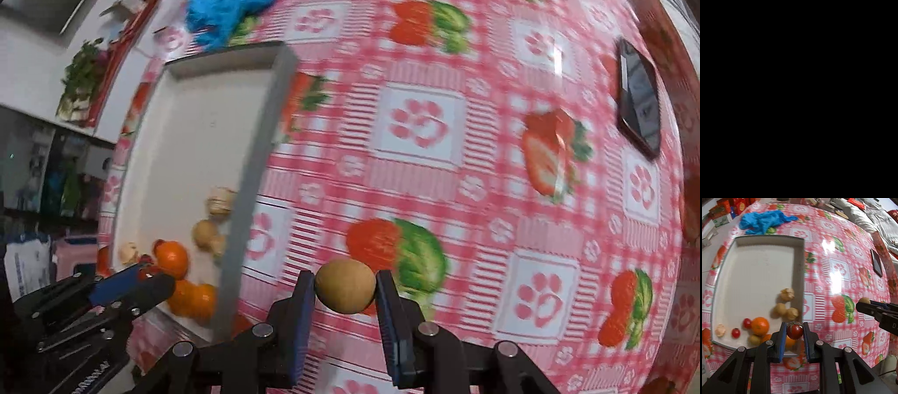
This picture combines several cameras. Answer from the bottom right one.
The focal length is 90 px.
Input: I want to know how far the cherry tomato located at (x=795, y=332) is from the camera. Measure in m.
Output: around 0.103 m
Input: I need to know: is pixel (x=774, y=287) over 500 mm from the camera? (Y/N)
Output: N
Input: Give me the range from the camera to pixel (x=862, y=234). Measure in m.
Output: around 0.387 m
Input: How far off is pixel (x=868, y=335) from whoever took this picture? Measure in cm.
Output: around 24.0 cm
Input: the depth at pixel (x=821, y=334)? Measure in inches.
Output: around 8.4 in
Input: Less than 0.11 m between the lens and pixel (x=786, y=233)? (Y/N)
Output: N
